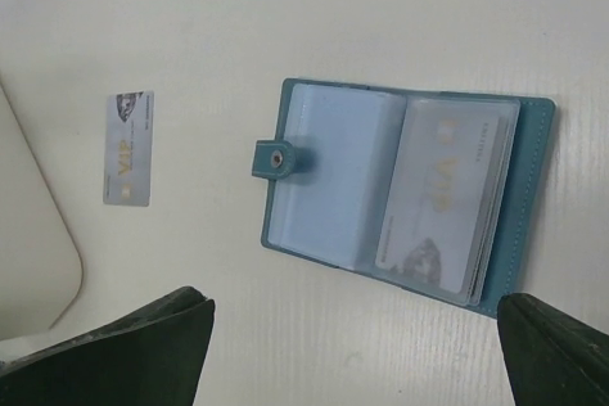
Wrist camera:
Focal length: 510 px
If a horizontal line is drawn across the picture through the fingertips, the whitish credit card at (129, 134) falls above it.
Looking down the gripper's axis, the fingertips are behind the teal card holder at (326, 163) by 128 millimeters.
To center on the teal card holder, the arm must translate left.
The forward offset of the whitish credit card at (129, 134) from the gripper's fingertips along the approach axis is 219 millimeters.
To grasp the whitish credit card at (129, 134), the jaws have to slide left.
